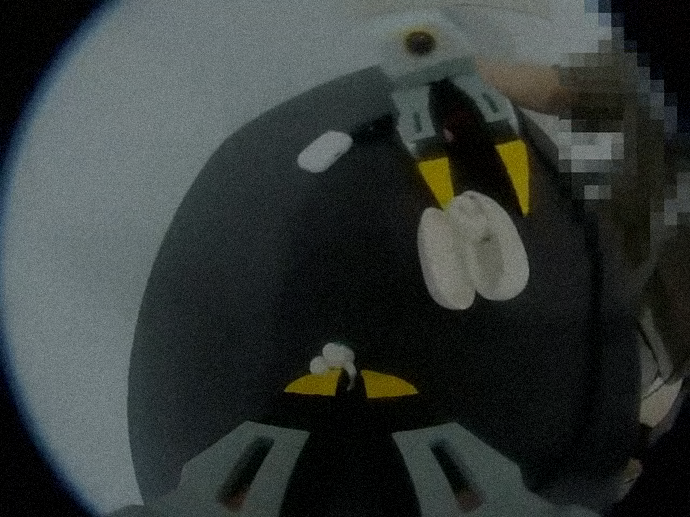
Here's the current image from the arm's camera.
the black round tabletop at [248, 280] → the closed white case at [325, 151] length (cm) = 15
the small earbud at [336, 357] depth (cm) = 12
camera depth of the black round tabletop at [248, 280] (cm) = 19
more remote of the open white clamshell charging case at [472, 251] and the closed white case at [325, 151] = closed white case
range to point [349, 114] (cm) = 28
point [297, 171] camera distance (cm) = 25
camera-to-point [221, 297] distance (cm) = 20
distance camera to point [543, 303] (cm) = 9
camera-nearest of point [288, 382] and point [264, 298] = point [288, 382]
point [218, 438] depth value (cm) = 13
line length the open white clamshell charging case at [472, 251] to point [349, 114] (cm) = 28
